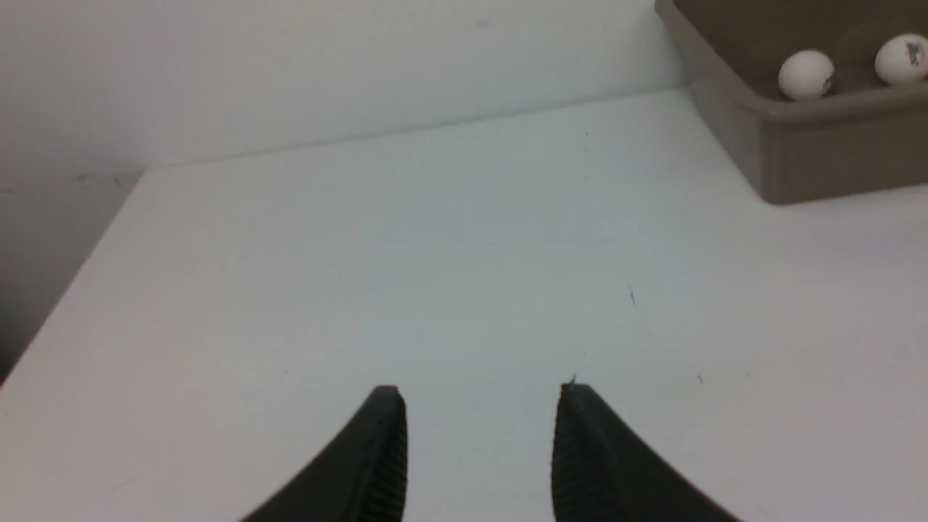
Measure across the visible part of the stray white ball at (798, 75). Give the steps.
Real size: about 4.0 cm
Endpoints: (779, 75), (833, 75)
Size in pixels = 833 - 779 = 54 px
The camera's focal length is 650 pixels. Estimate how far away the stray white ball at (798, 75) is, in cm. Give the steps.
Depth = focal length * real size / size in pixels = 650 * 4.0 / 54 = 48.1 cm
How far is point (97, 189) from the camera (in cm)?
62.1
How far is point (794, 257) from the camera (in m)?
0.40
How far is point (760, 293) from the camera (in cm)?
37.9
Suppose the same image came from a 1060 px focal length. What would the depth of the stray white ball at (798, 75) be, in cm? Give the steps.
Depth = focal length * real size / size in pixels = 1060 * 4.0 / 54 = 78.5 cm
